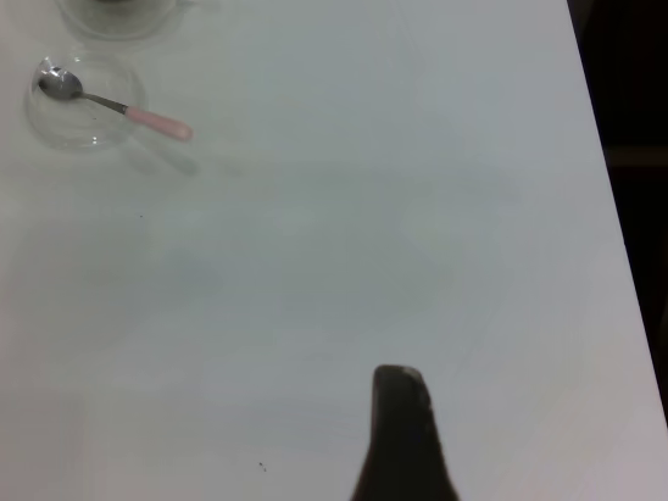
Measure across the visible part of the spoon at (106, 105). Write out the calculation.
Real span: about 12.4 cm
Opposite edges: (40, 75), (186, 141)
Apparent span = sqrt((186 - 40)^2 + (141 - 75)^2) = 160 px
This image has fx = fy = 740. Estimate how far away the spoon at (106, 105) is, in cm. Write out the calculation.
Depth = focal length * real span / apparent span = 740 * 12.4 / 160 = 57.4 cm
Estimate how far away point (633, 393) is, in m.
0.473
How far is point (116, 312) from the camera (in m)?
0.485
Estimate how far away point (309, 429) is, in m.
0.454
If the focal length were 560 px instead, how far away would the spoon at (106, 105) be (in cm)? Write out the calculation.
Depth = focal length * real span / apparent span = 560 * 12.4 / 160 = 43.4 cm
